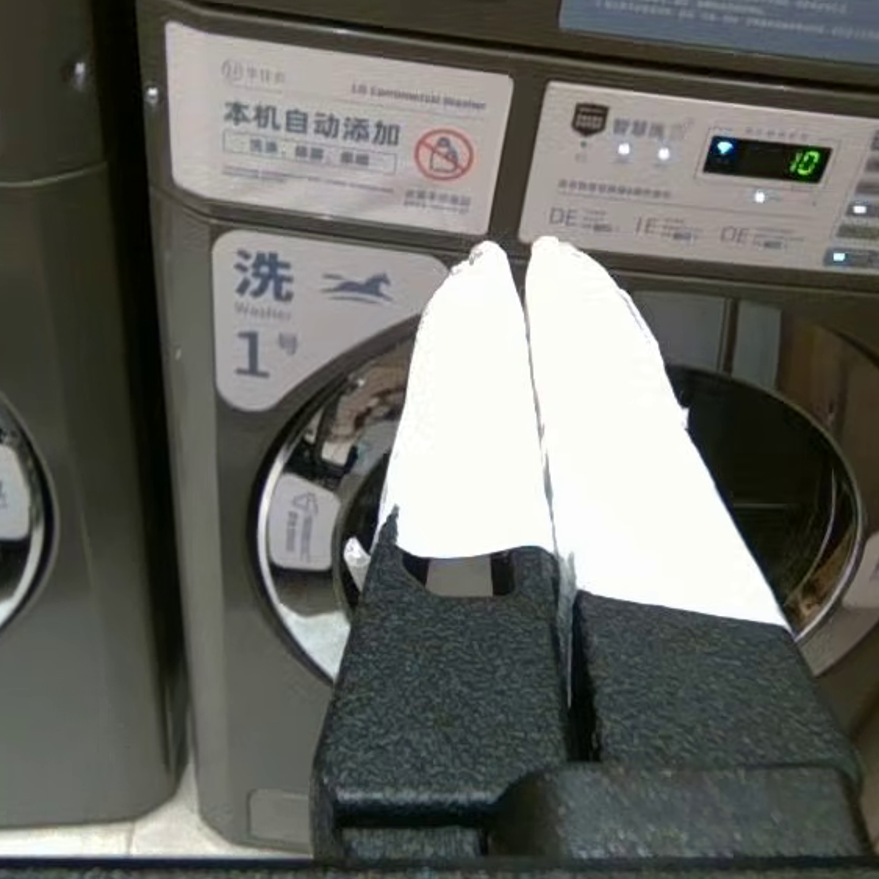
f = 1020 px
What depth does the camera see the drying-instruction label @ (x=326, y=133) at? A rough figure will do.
Approximately 57 centimetres
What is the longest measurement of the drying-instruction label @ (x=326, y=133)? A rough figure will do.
Approximately 19 centimetres
